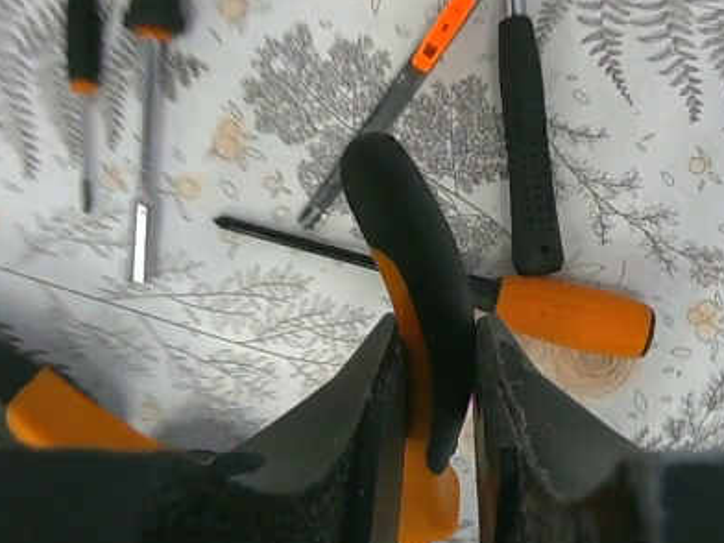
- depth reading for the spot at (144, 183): 314 millimeters.
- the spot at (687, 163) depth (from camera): 297 millimeters.
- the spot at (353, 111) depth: 308 millimeters.
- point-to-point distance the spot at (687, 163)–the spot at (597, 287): 67 millimeters.
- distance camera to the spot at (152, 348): 319 millimeters.
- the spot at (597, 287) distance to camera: 303 millimeters.
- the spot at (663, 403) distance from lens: 303 millimeters.
